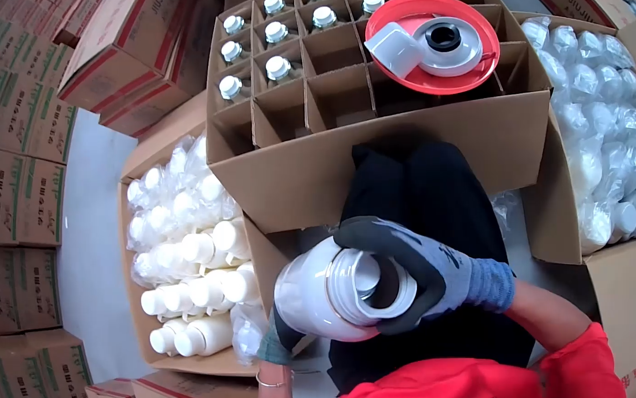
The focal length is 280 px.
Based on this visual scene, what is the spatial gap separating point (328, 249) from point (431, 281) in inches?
4.30

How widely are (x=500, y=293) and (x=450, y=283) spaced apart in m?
0.067

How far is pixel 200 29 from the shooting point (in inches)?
40.34

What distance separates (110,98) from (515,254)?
1.635 metres

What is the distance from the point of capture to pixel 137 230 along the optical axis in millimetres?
791

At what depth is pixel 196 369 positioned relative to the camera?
2.255 feet

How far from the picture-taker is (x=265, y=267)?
63.2cm

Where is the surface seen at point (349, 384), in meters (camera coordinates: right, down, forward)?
(0.054, 0.319, 0.404)

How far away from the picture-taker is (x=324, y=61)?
2.021 feet

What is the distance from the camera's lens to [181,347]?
26.53 inches

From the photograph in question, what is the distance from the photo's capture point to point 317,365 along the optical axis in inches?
27.66

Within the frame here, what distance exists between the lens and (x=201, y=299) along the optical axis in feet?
2.252

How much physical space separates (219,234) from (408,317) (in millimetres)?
570

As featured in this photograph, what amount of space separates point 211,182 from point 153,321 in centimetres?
55.9

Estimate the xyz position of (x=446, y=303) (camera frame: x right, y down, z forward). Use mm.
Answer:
(121, 97, 230)

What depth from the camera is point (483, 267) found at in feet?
0.815

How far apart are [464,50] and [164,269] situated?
0.943m

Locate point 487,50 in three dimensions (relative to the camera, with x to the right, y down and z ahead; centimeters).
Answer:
(28.0, -25.6, 35.7)
